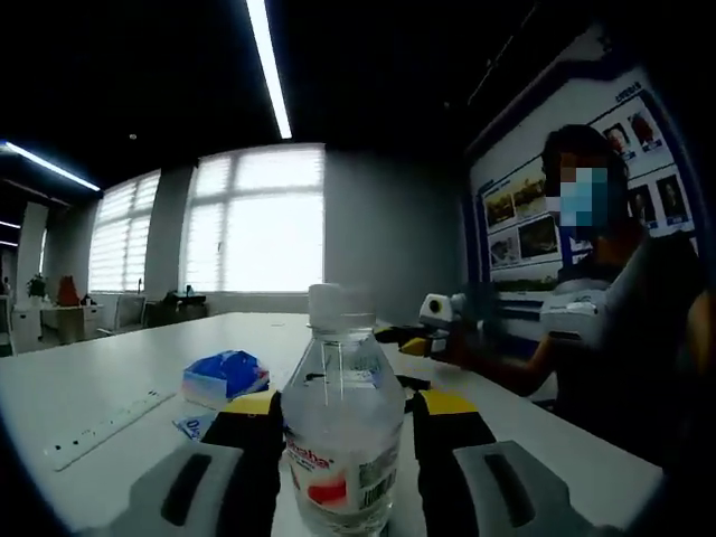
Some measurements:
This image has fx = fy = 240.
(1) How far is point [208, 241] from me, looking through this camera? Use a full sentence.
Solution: From the lens, point [208, 241] is about 238.3 cm away.
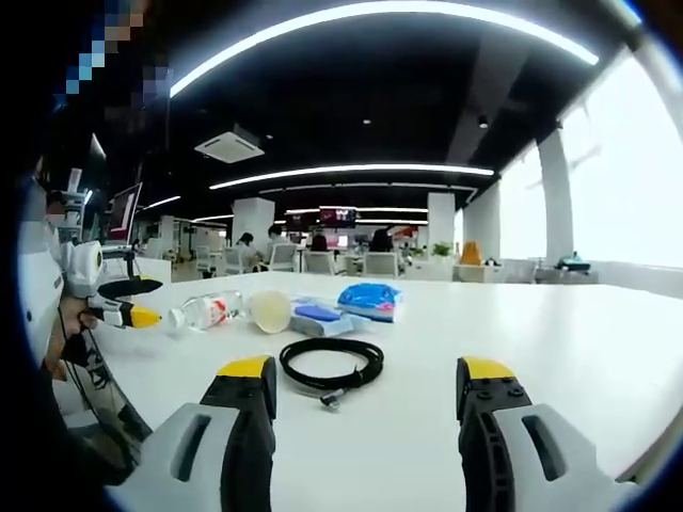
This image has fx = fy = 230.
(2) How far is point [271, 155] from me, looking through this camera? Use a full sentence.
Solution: From the lens, point [271, 155] is about 370.6 cm away.
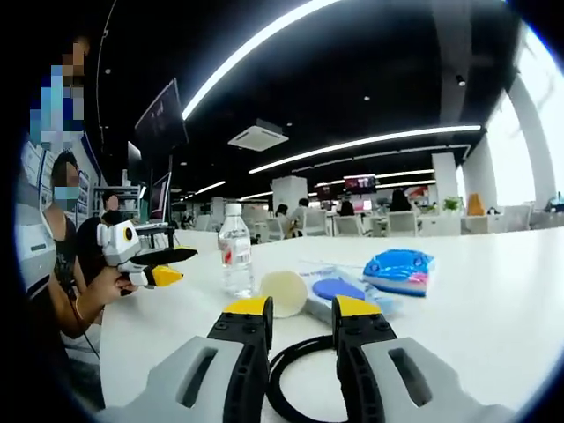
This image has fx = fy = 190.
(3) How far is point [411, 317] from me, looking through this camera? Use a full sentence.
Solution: From the lens, point [411, 317] is about 20.7 cm away.
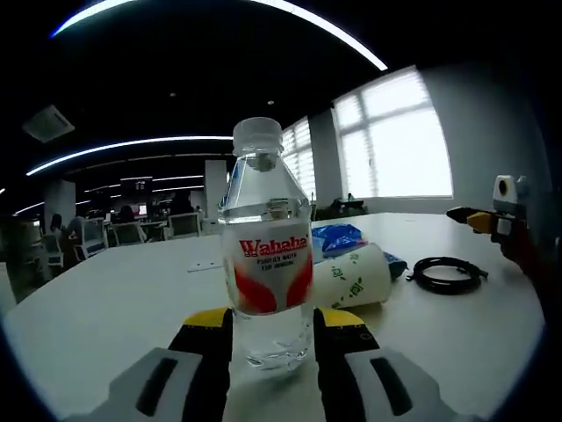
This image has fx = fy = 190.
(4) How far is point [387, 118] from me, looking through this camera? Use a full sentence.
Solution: From the lens, point [387, 118] is about 202.0 cm away.
